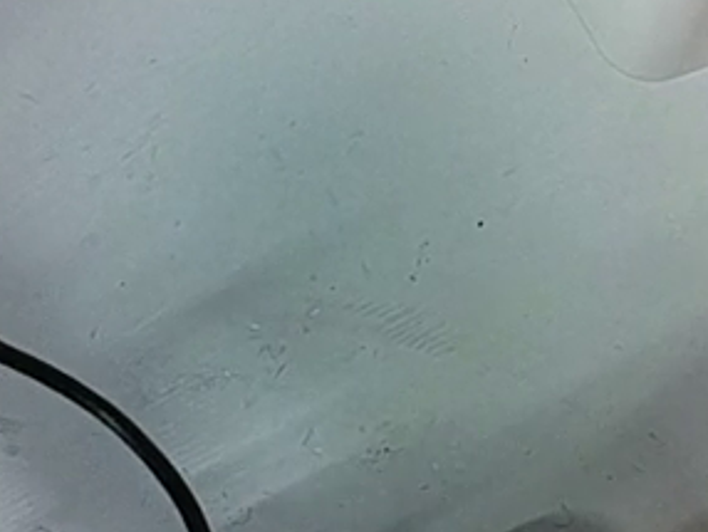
1. Between point (55, 214) and point (578, 468), which is at greater depth?
point (55, 214)
2. Work out how far point (654, 298) is from the camera's viewpoint. Report lengths in cm. Leave out the unit.
31.7
3. Find the real distance, not the image one, between point (654, 298) and point (63, 528). Report lengths in cm. Leave out the unit.
25.0
